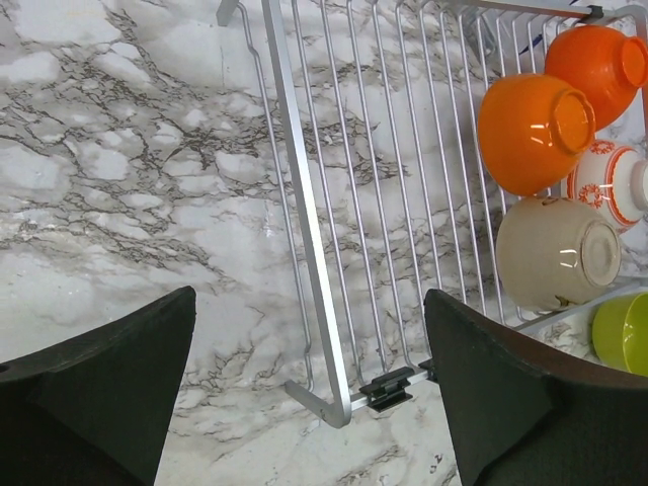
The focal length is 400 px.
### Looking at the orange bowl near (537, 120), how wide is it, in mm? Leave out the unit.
99

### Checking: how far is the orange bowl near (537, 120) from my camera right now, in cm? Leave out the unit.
33.3

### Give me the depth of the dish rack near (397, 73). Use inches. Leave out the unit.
15.0

